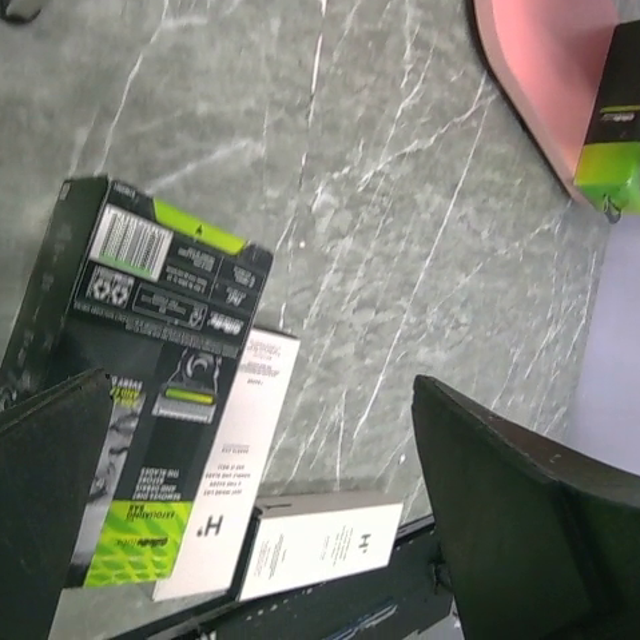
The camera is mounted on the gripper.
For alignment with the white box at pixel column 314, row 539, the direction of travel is right.
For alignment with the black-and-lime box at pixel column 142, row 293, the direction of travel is left.
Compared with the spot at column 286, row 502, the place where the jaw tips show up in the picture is higher.
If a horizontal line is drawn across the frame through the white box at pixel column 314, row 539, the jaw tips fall above it.
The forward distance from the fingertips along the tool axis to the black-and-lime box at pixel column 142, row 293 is 7 centimetres.
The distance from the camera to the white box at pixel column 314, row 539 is 37 centimetres.
